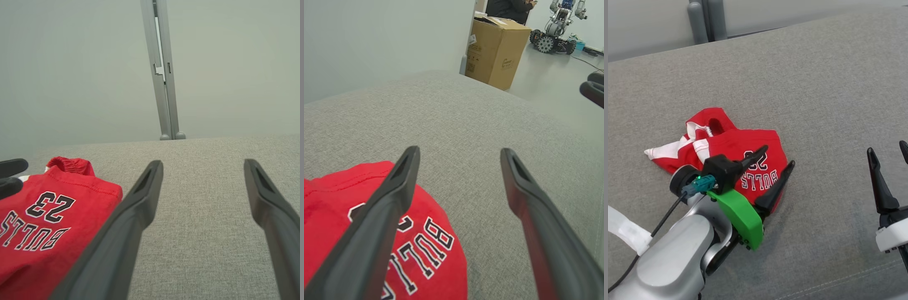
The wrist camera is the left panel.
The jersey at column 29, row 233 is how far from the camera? That's 0.200 metres.
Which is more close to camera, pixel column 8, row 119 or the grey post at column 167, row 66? The grey post at column 167, row 66 is in front.
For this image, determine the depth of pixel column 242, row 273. 0.181 metres.
